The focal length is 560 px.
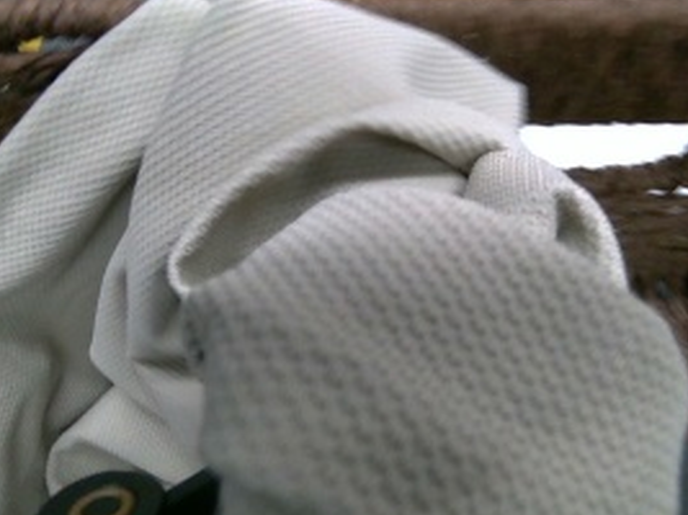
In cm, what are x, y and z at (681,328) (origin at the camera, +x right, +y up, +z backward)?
(11.9, -2.5, -19.2)

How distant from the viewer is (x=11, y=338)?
0.10 metres

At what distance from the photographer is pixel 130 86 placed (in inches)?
3.35

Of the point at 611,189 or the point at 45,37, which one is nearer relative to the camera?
the point at 45,37

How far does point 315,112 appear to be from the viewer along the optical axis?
0.08m

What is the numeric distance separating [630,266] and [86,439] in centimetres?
17.1

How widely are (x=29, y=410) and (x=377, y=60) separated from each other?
0.09 metres

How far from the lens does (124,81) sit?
3.35 inches

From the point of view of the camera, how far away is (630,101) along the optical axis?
110 millimetres

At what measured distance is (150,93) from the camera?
0.09 metres

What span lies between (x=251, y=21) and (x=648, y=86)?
77 millimetres

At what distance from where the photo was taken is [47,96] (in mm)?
87

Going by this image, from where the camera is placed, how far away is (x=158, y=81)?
0.276ft

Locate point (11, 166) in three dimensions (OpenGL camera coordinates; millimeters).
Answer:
(-52, 14, -89)

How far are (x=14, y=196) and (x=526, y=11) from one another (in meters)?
0.09

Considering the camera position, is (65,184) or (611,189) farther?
(611,189)

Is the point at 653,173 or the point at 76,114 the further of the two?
the point at 653,173

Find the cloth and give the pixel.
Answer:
[354, 356]
